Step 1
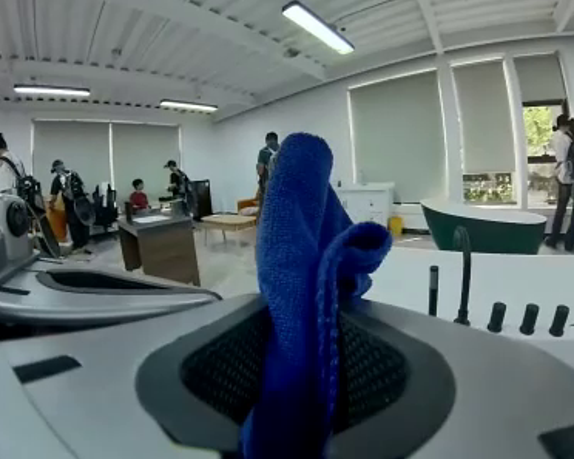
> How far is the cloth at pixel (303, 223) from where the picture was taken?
about 0.10 metres
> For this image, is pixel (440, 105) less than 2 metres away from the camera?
no
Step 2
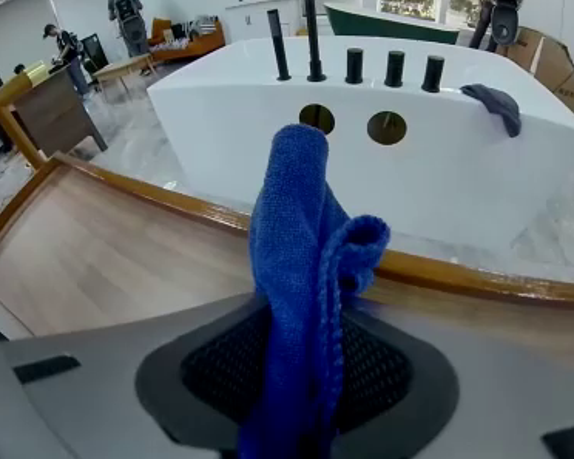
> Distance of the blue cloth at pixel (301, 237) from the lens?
about 0.10 metres
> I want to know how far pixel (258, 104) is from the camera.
about 0.64 metres
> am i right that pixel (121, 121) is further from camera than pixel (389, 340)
yes
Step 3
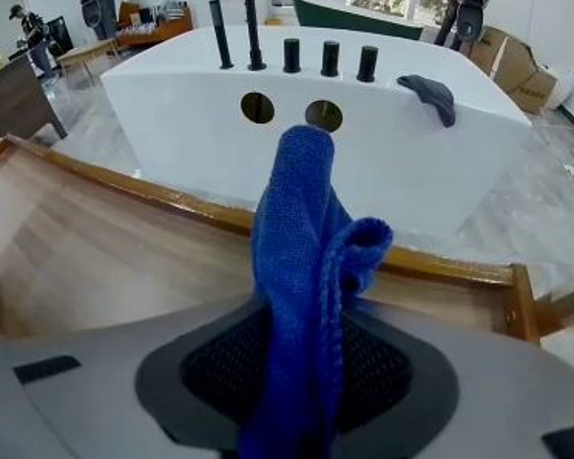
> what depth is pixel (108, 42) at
about 1.87 metres
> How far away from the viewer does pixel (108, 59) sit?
about 2.54 metres
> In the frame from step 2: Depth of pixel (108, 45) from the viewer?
about 3.10 metres
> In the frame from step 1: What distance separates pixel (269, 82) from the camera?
about 3.79 metres
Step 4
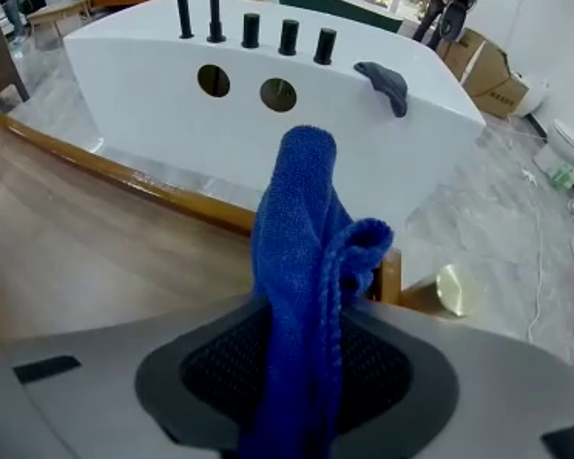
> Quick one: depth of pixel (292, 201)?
about 0.10 metres
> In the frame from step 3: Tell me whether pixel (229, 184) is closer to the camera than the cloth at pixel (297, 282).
no
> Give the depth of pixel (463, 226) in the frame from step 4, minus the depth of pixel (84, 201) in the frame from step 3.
0.88 metres
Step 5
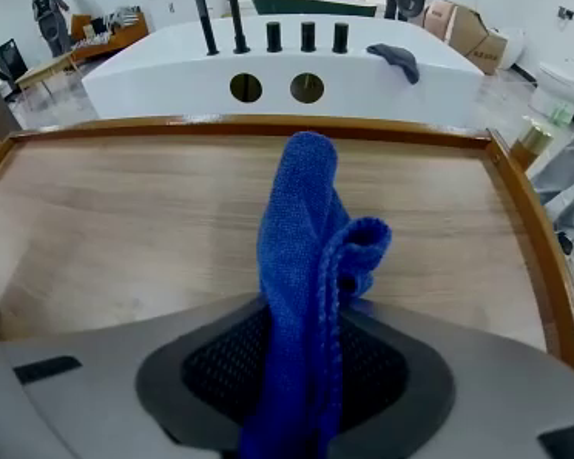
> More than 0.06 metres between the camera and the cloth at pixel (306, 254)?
yes
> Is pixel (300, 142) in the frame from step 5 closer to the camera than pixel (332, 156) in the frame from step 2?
yes
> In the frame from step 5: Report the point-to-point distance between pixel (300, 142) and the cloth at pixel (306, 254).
about 0.05 metres
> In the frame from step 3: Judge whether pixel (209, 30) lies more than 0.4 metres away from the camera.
yes
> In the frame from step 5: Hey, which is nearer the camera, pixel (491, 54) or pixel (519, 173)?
pixel (519, 173)
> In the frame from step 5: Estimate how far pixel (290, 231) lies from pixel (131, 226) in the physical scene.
about 0.12 metres
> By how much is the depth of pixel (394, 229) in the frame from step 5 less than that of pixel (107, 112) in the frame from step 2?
2.09 metres
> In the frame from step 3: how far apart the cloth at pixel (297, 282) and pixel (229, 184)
about 0.92 metres
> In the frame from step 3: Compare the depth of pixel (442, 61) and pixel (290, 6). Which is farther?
pixel (290, 6)
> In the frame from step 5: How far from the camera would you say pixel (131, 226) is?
about 0.15 metres
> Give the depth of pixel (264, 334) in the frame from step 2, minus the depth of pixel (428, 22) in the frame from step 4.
-1.63 metres
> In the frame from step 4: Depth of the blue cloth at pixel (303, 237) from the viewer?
about 0.10 metres
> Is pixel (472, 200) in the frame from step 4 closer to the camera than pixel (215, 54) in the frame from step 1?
yes
